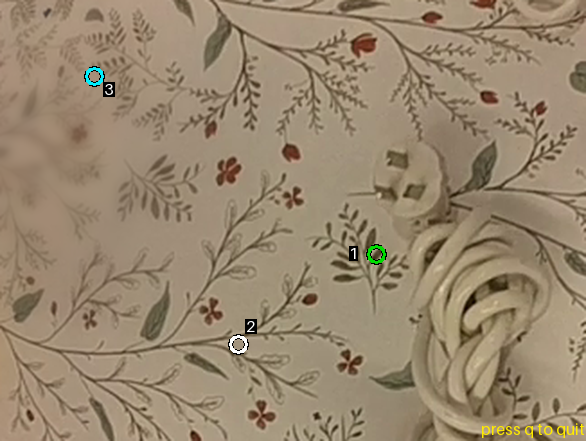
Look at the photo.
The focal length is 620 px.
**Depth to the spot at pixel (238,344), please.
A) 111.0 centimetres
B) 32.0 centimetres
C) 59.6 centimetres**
B

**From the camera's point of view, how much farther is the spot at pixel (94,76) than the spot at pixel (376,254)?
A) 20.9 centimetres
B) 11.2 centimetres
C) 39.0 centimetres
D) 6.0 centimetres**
B

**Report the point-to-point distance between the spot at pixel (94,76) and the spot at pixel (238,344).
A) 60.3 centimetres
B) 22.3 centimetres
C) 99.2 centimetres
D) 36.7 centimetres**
B

